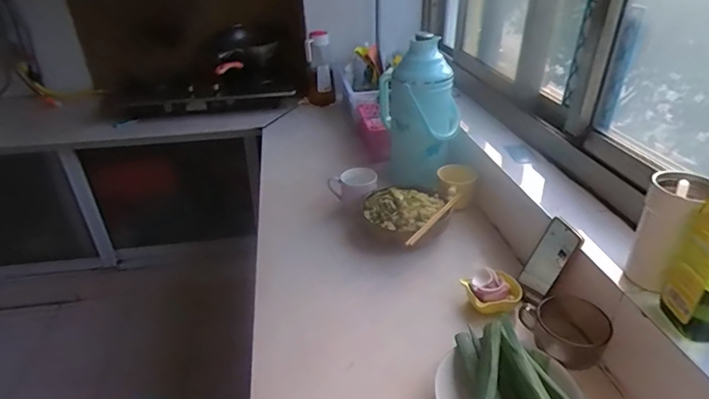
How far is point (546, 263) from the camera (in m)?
0.762
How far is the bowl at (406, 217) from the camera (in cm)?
98.5
